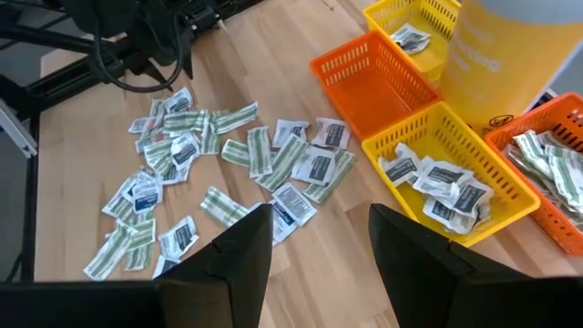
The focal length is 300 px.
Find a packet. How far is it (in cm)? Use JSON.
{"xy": [332, 137], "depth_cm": 42.4}
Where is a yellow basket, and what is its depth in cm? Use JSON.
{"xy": [432, 131], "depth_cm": 38.5}
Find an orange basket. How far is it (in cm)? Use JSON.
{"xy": [377, 90], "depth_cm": 44.2}
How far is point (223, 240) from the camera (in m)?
0.074
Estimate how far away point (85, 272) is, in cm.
41.4
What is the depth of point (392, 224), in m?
0.085
